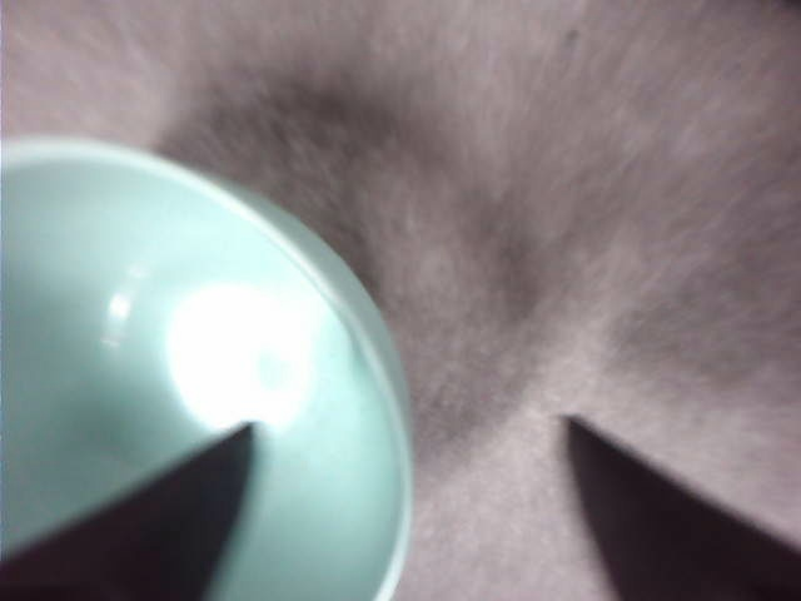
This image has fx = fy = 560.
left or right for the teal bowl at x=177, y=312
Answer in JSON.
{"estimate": "left"}
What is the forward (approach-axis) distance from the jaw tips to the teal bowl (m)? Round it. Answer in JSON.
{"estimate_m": 0.04}
